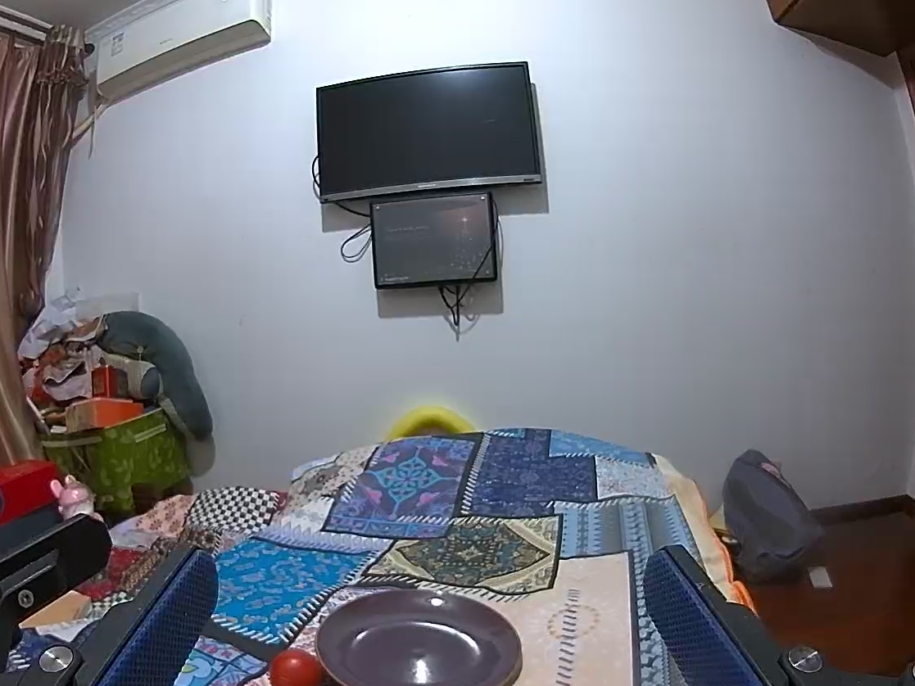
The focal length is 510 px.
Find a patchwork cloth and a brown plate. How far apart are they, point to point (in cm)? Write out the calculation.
Patchwork cloth: at (486, 553), depth: about 66.9 cm
Brown plate: at (409, 649), depth: about 45.5 cm
Difference in the image plane: about 10.4 cm
Depth difference = 66.9 - 45.5 = 21.4 cm
Straight-line distance = sqrt(difference in the image plane^2 + depth difference^2) = sqrt(10.4^2 + 21.4^2) = 23.8 cm
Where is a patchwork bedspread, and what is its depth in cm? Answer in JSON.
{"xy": [536, 524], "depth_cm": 71.3}
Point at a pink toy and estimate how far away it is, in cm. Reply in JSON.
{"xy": [73, 498], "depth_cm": 94.5}
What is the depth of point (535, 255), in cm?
155.6
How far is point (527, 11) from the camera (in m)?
1.351
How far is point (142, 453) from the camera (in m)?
1.576
